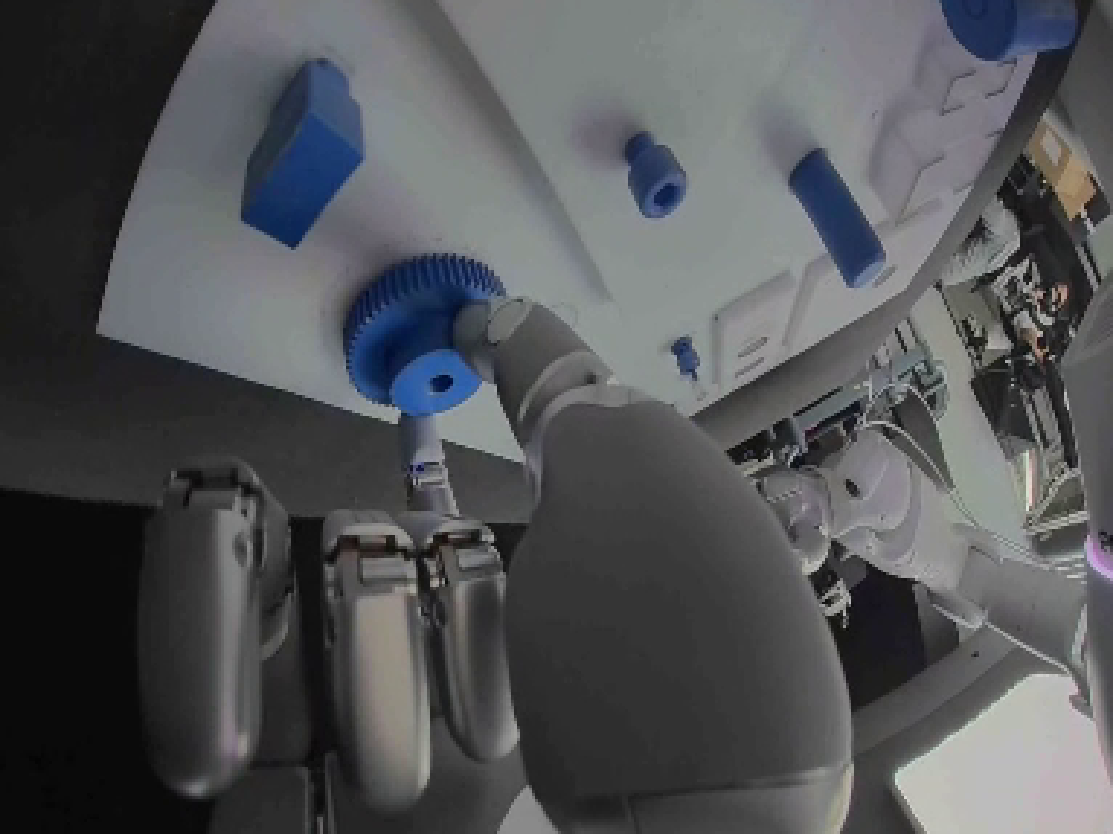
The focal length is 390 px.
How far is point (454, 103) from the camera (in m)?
0.072
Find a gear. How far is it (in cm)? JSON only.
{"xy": [431, 338], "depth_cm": 11.7}
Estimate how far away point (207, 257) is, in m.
0.075
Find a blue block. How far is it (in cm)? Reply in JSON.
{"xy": [303, 152], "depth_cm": 4.7}
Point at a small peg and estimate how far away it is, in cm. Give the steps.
Location: (658, 172)
Endpoints: (634, 137), (672, 212)
Size in pixels = √((672 − 634)² + (212 − 137)²) = 84 px
Physical size ≈ 1.7 cm
Distance from the camera = focal length × physical size / size in pixels = 390 × 1.7 / 84 = 7.9 cm
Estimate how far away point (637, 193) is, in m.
0.080
